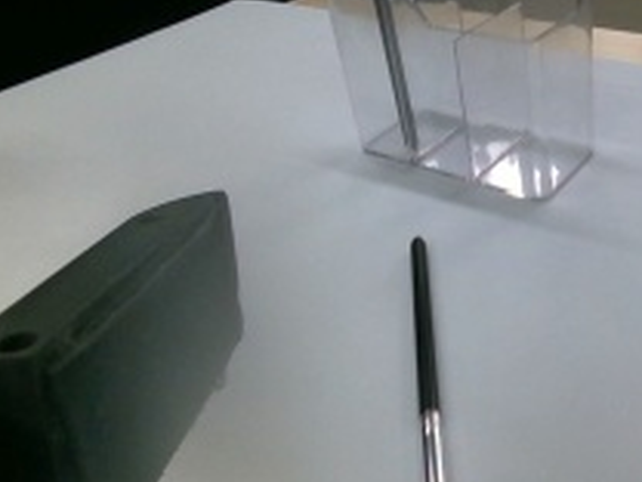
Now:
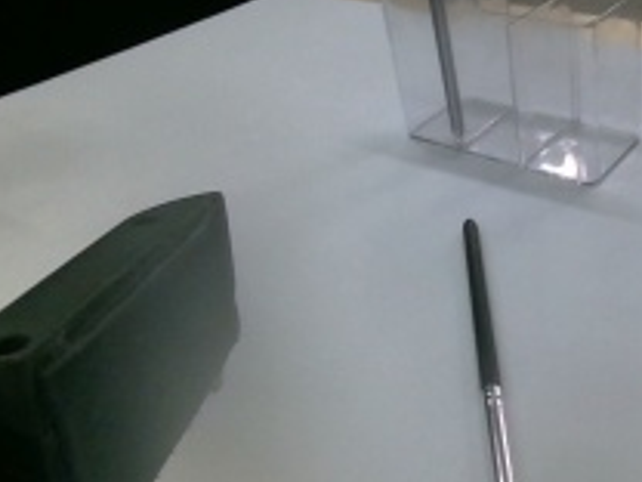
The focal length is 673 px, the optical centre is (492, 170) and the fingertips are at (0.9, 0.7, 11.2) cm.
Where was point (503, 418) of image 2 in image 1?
[440, 448]
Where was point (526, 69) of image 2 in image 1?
[475, 83]
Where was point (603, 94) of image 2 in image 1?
[553, 107]
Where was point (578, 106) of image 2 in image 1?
[530, 120]
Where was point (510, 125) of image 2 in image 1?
[462, 139]
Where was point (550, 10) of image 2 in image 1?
[498, 25]
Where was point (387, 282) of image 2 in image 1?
[332, 303]
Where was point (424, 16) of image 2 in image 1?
[373, 31]
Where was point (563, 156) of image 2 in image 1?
[515, 170]
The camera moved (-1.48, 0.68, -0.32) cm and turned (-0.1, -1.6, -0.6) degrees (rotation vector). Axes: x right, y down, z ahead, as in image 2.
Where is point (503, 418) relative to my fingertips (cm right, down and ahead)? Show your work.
In image 1: (440, 448)
Lens distortion: small
Without the rotation = (440, 448) rotated by (0.1, 1.6, 0.6) degrees = (456, 446)
Disparity in x = 456 - 503 = -47 px
Pixels from centre = 456 - 492 = -36 px
Depth = (focal length · move right - pixels from centre · move ahead) / disparity = (673 · (-1.48) - (-36) · (-0.32)) / (-47) = (-996.04 - 11.52) / (-47) = -1007.56 / (-47) = 21.4 cm
Right of the camera = (x - centre x) · depth / focal length = (503 - 492) · 21.4 / 673 = 0.3 cm
Down from the camera = (y - centre y) · depth / focal length = (418 - 170) · 21.4 / 673 = 7.9 cm
From the fingertips = (right, down, depth) - fingertips = (0.3, 7.9, 21.4) - (0.9, 0.7, 11.2) = (-0.6, 7.2, 10.2) cm
Between the fingers? no
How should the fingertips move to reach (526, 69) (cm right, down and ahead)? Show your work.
In image 1: (475, 83)
Lens distortion: small
Without the rotation = (475, 83) rotated by (0.1, 1.6, 0.6) degrees = (495, 82)
Disparity in x = 495 - 526 = -31 px
Pixels from centre = 495 - 492 = 3 px
Depth = (focal length · move right - pixels from centre · move ahead) / disparity = (673 · (-1.48) - 3 · (-0.32)) / (-31) = (-996.04 - (-0.96)) / (-31) = -995.08 / (-31) = 32.1 cm
Right of the camera = (x - centre x) · depth / focal length = (526 - 492) · 32.1 / 673 = 1.6 cm
Down from the camera = (y - centre y) · depth / focal length = (69 - 170) · 32.1 / 673 = -4.8 cm
From the fingertips = (right, down, depth) - fingertips = (1.6, -4.8, 32.1) - (0.9, 0.7, 11.2) = (0.7, -5.5, 20.9) cm
Between the fingers? no
